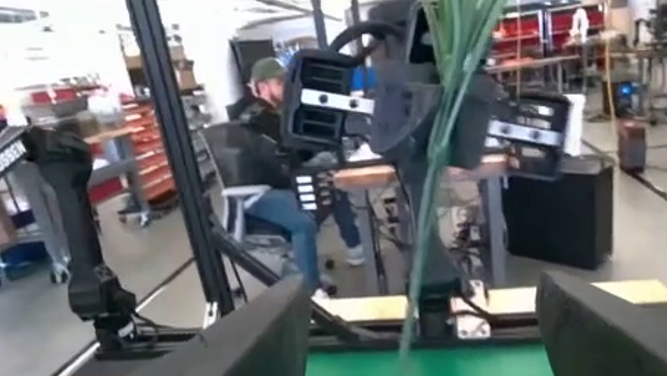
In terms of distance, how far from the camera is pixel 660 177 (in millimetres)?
3930

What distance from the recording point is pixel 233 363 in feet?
0.211

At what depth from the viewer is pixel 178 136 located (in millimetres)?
765

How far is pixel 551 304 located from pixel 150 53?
75.1 cm

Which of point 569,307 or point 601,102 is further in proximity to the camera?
point 601,102

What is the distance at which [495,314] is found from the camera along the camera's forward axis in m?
0.793

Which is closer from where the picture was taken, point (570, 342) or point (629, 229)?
point (570, 342)

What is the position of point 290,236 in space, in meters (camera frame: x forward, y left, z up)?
(2.646, 0.230, -0.270)

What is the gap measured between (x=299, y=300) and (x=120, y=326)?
3.113 feet

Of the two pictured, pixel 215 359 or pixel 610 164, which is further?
pixel 610 164

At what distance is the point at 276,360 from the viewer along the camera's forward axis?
7.9 cm

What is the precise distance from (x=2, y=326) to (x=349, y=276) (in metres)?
2.363

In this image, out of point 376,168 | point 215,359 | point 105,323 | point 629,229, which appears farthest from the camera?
point 629,229

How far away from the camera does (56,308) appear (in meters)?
3.418

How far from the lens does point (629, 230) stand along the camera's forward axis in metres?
3.050

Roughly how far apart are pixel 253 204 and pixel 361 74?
2318 millimetres

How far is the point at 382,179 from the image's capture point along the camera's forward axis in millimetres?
2064

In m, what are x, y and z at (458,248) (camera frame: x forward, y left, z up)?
(2.676, -0.721, -0.347)

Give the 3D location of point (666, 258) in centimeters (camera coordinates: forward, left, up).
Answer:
(261.6, -195.7, -41.3)

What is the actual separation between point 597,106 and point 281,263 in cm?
414.7

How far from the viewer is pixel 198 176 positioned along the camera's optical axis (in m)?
0.796

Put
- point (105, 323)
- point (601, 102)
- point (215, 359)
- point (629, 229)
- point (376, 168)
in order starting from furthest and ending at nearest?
point (601, 102), point (629, 229), point (376, 168), point (105, 323), point (215, 359)

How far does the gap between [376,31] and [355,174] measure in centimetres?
173.5
